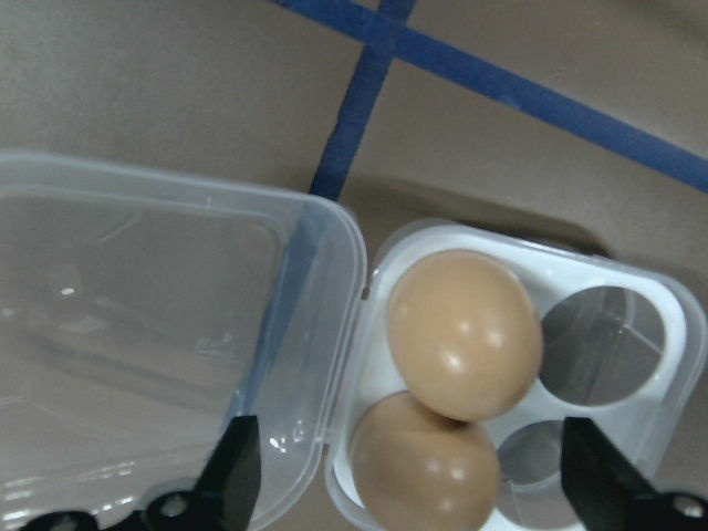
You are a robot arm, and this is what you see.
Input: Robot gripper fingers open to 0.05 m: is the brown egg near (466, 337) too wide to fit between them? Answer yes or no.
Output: no
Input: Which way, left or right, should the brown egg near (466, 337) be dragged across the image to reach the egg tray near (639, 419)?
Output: right
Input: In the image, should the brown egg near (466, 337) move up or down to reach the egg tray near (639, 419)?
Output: down
